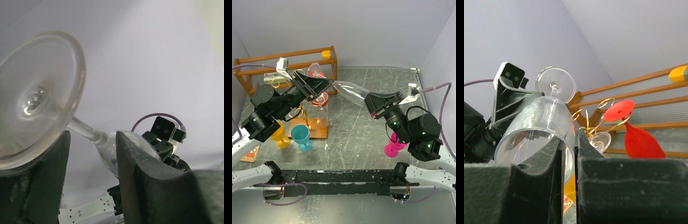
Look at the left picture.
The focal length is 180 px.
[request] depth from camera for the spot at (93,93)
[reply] About 76.6 cm.
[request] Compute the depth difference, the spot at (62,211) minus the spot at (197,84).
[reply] About -19.2 cm.
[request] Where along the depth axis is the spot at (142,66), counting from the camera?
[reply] About 73.4 cm.
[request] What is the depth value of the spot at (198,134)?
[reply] About 74.5 cm.
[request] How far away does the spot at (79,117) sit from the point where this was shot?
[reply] About 78.5 cm.
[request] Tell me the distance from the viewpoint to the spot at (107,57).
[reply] About 74.4 cm.
